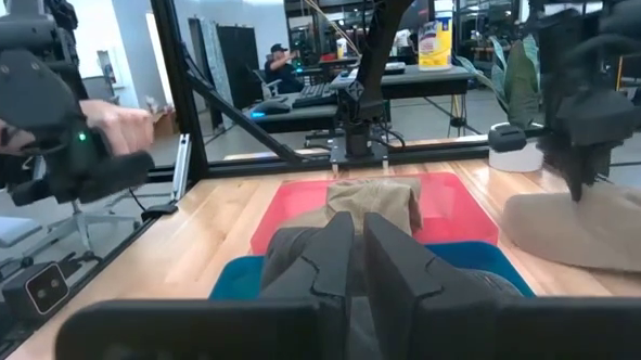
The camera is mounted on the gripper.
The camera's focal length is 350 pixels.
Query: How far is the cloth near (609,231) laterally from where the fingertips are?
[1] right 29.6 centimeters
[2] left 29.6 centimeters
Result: 1
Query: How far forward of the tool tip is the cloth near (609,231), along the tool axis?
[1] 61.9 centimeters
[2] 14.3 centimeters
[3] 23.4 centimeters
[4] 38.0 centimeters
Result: 3
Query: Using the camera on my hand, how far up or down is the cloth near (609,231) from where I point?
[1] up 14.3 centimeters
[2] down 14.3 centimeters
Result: 2
